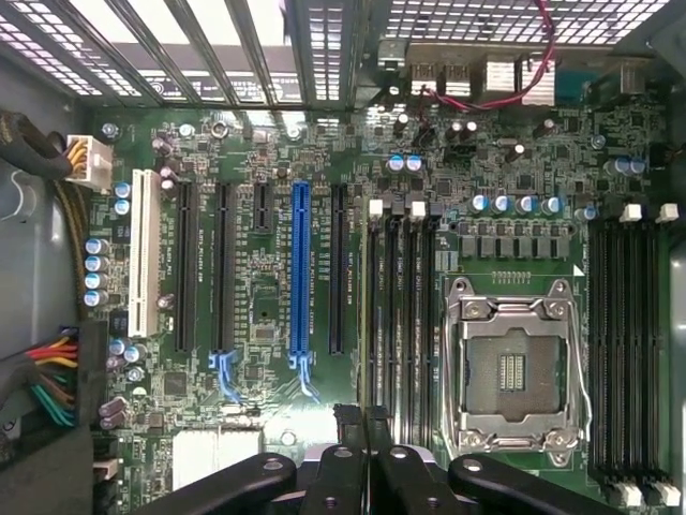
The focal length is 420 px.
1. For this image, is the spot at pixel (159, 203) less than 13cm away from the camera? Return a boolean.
False
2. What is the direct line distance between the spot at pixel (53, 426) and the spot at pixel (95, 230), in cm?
10.0cm
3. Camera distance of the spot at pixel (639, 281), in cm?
23.5cm
